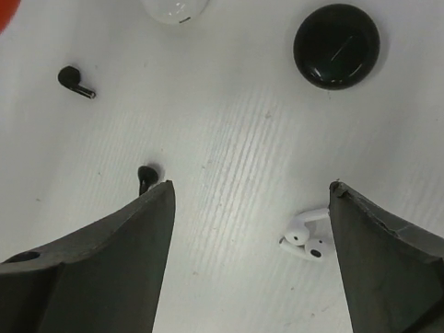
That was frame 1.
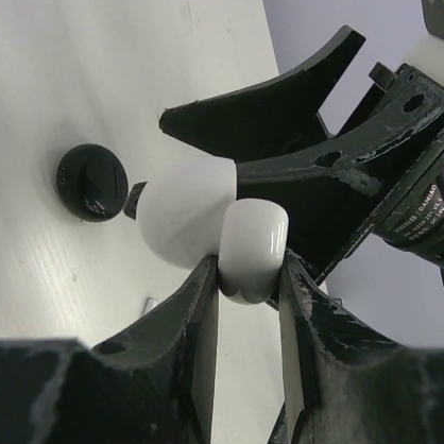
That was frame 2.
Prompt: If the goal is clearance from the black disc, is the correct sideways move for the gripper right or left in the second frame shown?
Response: right

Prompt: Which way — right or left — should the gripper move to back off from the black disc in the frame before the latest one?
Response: left

